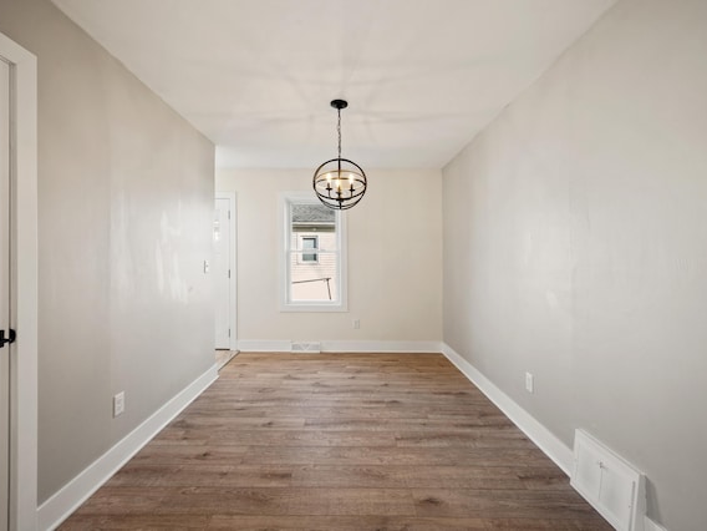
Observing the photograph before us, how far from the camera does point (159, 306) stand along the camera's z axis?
275cm

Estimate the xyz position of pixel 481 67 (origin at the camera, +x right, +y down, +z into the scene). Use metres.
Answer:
(0.83, -1.29, 2.44)

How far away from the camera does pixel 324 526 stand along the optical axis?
5.72 feet

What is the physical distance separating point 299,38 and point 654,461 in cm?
268

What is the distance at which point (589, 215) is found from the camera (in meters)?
2.04

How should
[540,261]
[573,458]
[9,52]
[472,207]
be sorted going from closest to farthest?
[9,52] < [573,458] < [540,261] < [472,207]

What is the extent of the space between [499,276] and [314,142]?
7.44ft

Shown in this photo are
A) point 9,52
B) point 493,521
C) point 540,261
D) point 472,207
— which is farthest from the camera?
point 472,207

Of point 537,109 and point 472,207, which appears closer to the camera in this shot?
point 537,109

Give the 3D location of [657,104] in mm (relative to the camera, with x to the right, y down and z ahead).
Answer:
(1278, -679, 1605)

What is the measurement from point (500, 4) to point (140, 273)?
264 centimetres

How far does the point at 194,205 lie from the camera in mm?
3394

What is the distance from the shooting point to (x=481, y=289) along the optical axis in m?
3.72

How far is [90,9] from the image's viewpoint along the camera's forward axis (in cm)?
180

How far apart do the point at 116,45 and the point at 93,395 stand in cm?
202

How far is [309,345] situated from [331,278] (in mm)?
983

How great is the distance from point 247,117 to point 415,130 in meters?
1.56

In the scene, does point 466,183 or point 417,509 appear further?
point 466,183

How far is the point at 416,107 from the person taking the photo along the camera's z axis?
120 inches

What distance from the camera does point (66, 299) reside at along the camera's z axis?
71.6 inches

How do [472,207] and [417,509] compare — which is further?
[472,207]

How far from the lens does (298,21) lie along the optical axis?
192cm

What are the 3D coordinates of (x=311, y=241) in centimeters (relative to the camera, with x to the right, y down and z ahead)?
(-60, -35, 527)
